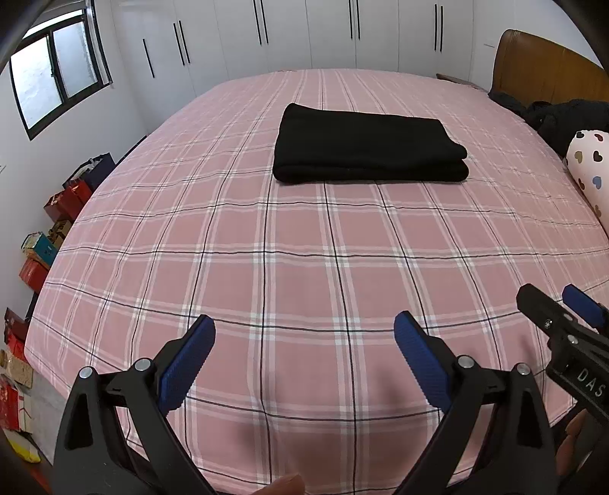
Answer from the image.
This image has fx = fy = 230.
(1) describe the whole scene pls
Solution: A wide-angle view of a bedroom, with a bed under a pink plaid cover and a folded black cloth on top. White cabinets with dark handles run along the back wall, and there's a window at the upper left with boxes and bags piled below it. Black gripper arms with blue pads reach in from the bottom and right.
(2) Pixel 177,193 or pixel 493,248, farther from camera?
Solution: pixel 177,193
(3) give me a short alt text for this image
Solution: A folded black cloth lies on a bed with a pink plaid cover, with black gripper jaws in the foreground.
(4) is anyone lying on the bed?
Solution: No, nobody's lying on it.
